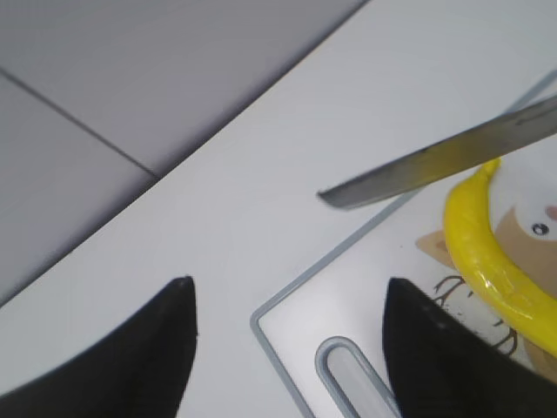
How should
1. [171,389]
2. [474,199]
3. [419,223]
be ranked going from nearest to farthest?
[171,389] < [474,199] < [419,223]

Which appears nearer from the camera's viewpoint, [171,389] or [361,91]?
[171,389]

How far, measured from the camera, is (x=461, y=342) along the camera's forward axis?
8.4cm

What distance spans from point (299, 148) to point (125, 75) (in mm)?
174

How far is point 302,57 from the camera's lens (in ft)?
1.566

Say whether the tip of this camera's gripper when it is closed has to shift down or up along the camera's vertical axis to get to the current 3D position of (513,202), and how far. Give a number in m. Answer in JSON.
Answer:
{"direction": "up", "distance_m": 0.027}

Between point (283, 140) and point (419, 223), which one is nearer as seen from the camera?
point (419, 223)

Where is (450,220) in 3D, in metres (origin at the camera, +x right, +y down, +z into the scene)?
(0.132, 0.020, 0.335)

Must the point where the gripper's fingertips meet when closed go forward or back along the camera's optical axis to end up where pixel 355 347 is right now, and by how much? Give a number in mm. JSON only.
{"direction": "forward", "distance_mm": 229}

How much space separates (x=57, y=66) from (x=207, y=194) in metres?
0.177

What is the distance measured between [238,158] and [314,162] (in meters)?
0.082

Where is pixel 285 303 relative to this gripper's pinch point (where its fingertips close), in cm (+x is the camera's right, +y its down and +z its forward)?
(0.1, 6.3, 25.8)

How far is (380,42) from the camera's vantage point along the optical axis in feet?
1.474

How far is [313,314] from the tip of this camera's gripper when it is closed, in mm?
259

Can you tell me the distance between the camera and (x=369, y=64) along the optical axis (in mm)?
444

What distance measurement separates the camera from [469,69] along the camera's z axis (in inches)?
16.21

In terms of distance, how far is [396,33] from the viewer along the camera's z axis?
1.468 ft

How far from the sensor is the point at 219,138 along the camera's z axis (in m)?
0.463

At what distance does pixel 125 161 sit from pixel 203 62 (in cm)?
12.9

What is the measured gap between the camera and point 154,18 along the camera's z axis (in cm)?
34.8

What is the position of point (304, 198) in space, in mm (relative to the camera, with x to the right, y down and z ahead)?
(23, 3, 412)

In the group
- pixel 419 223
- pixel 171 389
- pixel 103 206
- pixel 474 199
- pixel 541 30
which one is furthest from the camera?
pixel 103 206

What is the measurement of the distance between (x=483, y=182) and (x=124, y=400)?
333 millimetres

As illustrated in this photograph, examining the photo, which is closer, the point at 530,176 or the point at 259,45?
the point at 530,176

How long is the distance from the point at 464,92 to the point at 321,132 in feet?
0.453

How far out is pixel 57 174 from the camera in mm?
400

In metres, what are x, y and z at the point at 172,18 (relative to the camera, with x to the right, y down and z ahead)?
(-0.090, -0.147, 0.359)
